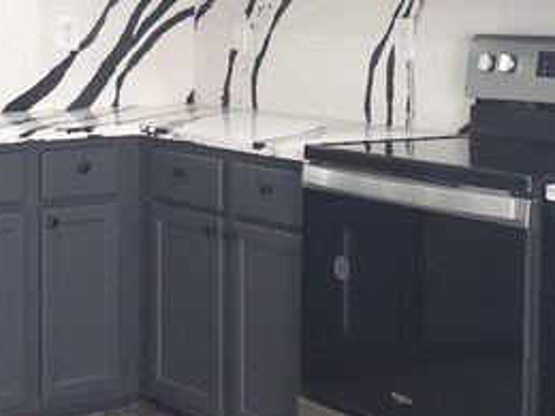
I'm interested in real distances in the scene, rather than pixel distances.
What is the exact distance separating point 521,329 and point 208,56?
2.17m

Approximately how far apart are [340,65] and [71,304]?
1.06 m

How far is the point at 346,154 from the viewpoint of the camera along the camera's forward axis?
10.6 ft

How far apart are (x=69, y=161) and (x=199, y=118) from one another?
0.51m

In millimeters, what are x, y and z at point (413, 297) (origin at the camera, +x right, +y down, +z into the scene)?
(291, 191, 3073)

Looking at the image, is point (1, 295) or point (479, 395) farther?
point (1, 295)

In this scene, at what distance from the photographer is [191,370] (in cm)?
399

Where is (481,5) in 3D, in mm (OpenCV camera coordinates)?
(534, -531, 3687)

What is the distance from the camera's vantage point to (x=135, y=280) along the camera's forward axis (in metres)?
4.14

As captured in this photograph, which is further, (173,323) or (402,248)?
(173,323)

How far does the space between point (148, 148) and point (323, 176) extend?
0.92m

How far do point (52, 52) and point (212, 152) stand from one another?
91 centimetres

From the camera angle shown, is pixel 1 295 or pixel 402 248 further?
pixel 1 295

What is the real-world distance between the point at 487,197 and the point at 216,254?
1145mm

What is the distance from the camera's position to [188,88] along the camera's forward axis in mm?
4802

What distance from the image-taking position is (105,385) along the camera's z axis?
4.12 meters

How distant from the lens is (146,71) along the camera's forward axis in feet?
15.4

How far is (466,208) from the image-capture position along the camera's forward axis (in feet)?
9.59

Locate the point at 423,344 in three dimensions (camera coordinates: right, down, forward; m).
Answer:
(0.31, 0.29, 3.06)

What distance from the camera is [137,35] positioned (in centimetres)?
465

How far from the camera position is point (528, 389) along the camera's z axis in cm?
284
